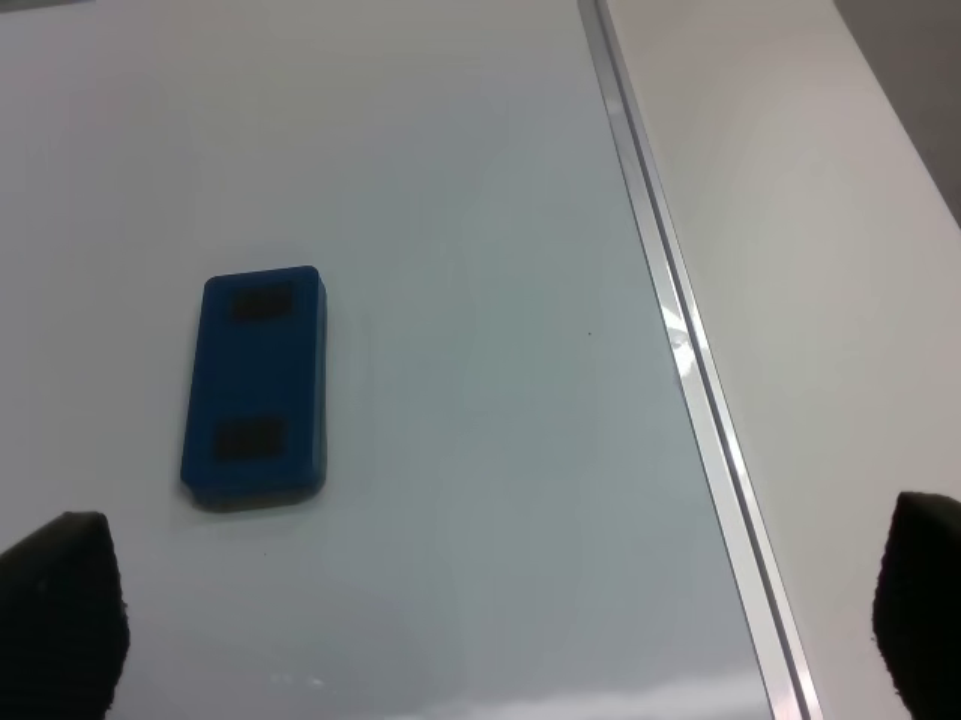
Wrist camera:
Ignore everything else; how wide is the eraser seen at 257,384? It's about 5.7 centimetres across.
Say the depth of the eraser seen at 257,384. Somewhere near 39.8 centimetres.
